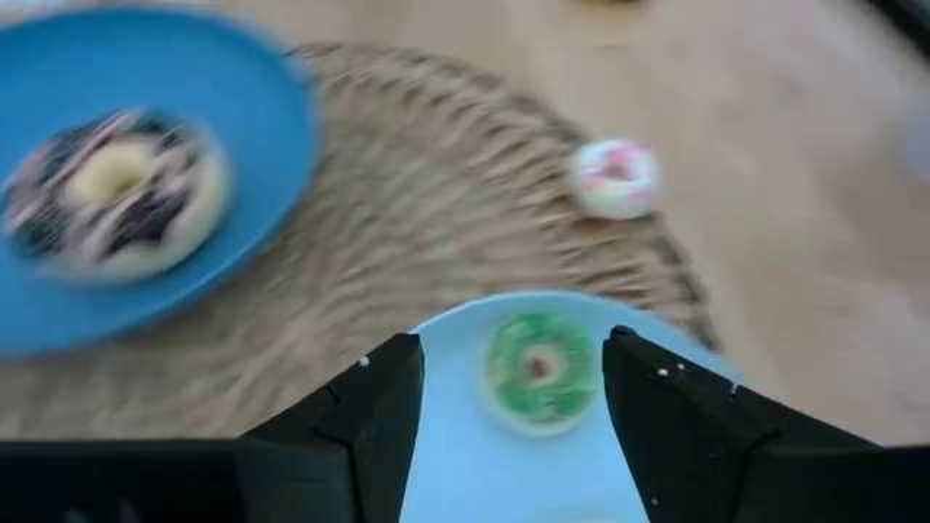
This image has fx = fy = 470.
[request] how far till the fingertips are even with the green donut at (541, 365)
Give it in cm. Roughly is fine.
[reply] 6
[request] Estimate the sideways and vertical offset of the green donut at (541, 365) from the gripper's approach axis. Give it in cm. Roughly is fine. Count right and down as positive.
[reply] [2, 5]
